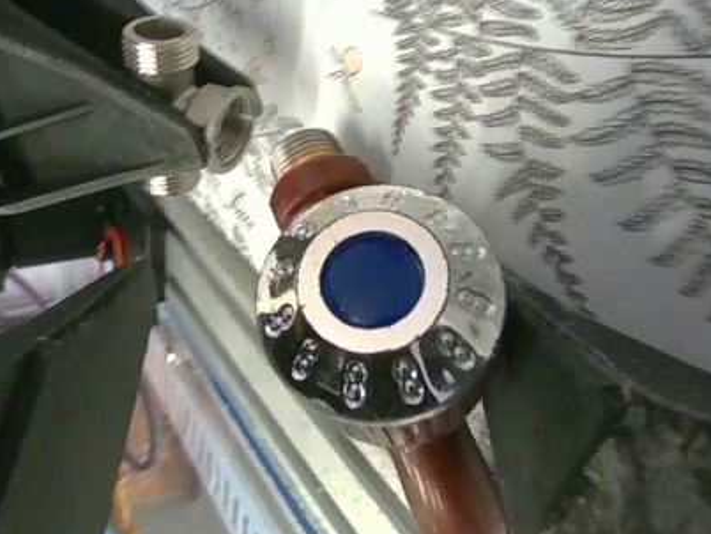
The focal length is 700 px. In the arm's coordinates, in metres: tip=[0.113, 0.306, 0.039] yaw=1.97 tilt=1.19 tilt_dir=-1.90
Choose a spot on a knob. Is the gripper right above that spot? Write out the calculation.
Knob: at (382, 294)
Spot straight below the gripper: (435, 255)
Offset right in the picture ≈ 0.036 m, ignoring height (the point only appears left of the landing spot because of the viewpoint)
Offset up in the picture ≈ 0.009 m, ignoring height (the point only appears below the landing spot because of the viewpoint)
Picture right, in the arm's axes = (cos(yaw), sin(yaw)) = (cos(1.97), sin(1.97)) = (-0.389, 0.921)
Picture up, in the arm's axes = (-sin(yaw), cos(yaw)) = (-0.921, -0.389)
Move = offset right * picture right + offset up * picture up = 0.036 * (-0.389, 0.921) + 0.009 * (-0.921, -0.389) = (-0.022, 0.030) m
Target = tip + move = (0.113, 0.306) + (-0.022, 0.030) = (0.091, 0.336) m
Length of the move = sqrt((-0.022)^2 + 0.030^2) = 0.037 m
Lined up (within 0.02 m)? 0.037 >= 0.02, so no
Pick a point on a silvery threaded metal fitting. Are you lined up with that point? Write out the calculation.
Silvery threaded metal fitting: at (158, 43)
Spot straight below the gripper: (435, 255)
Offset right in the picture ≈ -0.061 m
Offset up in the picture ≈ 0.049 m
Picture right, in the arm's axes = (cos(yaw), sin(yaw)) = (cos(1.97), sin(1.97)) = (-0.389, 0.921)
Picture up, in the arm's axes = (-sin(yaw), cos(yaw)) = (-0.921, -0.389)
Move = offset right * picture right + offset up * picture up = -0.061 * (-0.389, 0.921) + 0.049 * (-0.921, -0.389) = (-0.021, -0.075) m
Target = tip + move = (0.113, 0.306) + (-0.021, -0.075) = (0.092, 0.231) m
Length of the move = sqrt((-0.021)^2 + (-0.075)^2) = 0.078 m
Lined up (within 0.02 m)? 0.078 >= 0.02, so no
